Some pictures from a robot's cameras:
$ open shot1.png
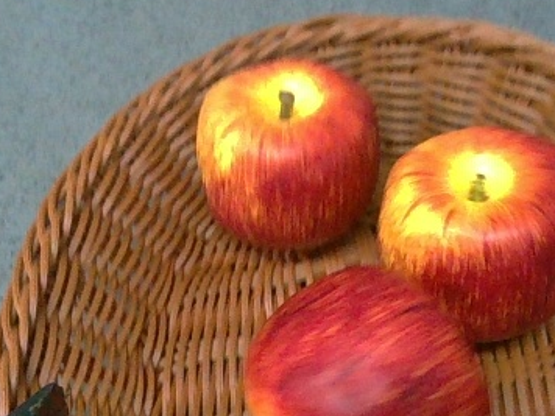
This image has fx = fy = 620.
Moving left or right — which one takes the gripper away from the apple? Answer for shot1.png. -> Left.
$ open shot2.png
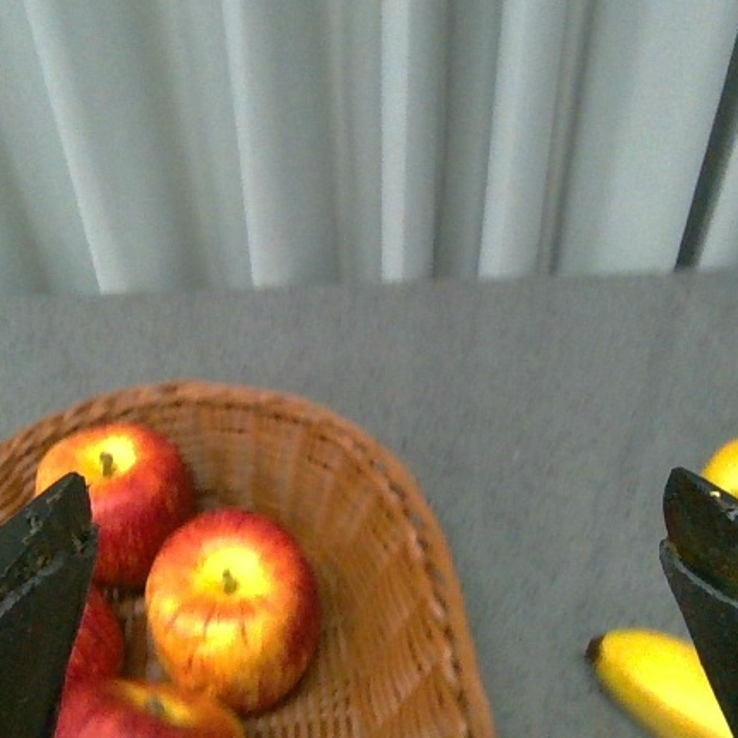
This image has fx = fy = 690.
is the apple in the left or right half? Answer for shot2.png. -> Left.
